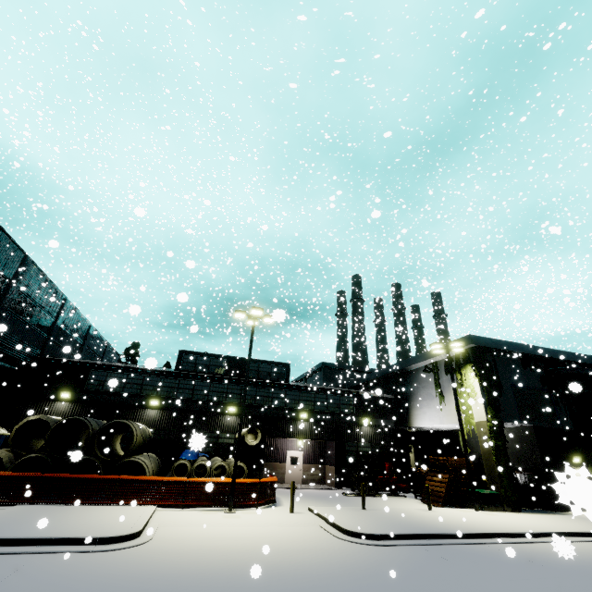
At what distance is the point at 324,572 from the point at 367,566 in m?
1.48

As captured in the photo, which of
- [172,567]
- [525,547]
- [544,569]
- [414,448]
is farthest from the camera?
[414,448]

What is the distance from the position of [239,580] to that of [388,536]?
21.4ft

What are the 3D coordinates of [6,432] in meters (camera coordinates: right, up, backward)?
(-17.38, -8.20, -17.80)

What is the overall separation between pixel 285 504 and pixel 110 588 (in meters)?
11.7

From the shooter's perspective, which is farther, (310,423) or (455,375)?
(310,423)

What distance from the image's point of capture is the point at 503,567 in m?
9.22

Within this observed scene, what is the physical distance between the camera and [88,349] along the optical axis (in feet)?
124

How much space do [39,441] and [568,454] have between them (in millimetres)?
34971

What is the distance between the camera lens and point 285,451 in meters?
25.9

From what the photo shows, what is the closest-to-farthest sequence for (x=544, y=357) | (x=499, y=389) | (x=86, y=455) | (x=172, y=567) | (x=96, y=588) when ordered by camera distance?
(x=96, y=588)
(x=172, y=567)
(x=86, y=455)
(x=499, y=389)
(x=544, y=357)

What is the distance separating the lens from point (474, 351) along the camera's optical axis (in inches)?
848

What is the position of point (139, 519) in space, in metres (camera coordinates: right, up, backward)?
(-5.81, -8.28, -10.97)

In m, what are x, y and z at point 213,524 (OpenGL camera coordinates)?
(-3.33, -9.18, -11.91)

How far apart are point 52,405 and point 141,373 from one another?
5833mm

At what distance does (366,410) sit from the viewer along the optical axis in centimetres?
2745

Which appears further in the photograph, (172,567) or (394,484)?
(394,484)

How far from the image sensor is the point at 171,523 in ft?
38.1

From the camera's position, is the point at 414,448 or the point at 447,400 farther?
the point at 414,448

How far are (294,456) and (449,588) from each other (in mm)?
20015

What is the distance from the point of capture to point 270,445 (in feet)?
84.4

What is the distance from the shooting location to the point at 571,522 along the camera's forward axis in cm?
1547

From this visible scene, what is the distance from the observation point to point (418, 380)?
27250mm
